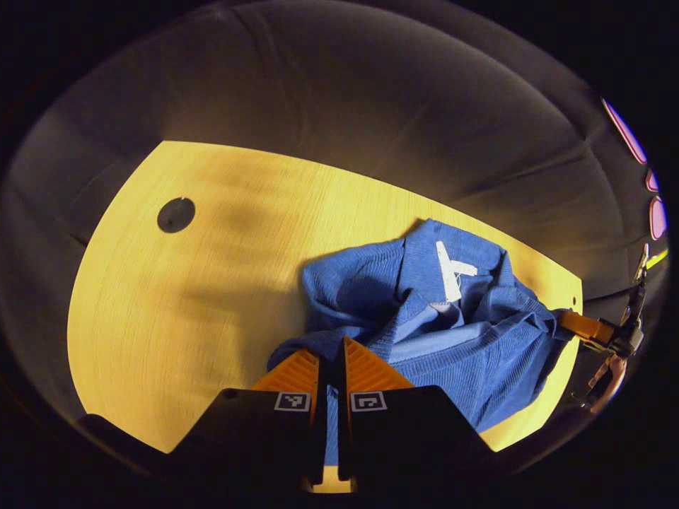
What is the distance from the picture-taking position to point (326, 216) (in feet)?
0.938

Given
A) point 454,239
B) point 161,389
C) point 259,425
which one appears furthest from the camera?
point 454,239

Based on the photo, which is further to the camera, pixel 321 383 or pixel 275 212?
pixel 275 212

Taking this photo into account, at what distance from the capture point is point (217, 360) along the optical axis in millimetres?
195

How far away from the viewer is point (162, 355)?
0.574ft

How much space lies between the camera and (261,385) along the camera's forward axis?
7.5 cm

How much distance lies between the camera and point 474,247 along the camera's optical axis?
292mm

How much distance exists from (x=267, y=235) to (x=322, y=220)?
0.241 feet

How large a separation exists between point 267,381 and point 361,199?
0.889ft

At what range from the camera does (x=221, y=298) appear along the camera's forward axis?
22.0 cm

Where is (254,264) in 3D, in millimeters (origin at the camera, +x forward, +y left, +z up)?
(244, 96, -12)

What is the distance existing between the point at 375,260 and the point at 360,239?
48 millimetres

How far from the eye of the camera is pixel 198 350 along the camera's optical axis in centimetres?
19.1

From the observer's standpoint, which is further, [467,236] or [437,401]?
[467,236]

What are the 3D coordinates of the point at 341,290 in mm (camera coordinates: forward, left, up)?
(236, -2, -43)

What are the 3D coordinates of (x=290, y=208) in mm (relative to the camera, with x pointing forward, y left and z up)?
(277, 62, 66)

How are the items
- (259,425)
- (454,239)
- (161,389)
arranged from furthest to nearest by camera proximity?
(454,239) → (161,389) → (259,425)

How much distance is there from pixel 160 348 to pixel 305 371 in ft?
0.718

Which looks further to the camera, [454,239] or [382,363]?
[454,239]

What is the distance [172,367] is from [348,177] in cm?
36.2

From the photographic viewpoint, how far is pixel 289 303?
24.2 cm

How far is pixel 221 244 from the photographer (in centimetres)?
24.2
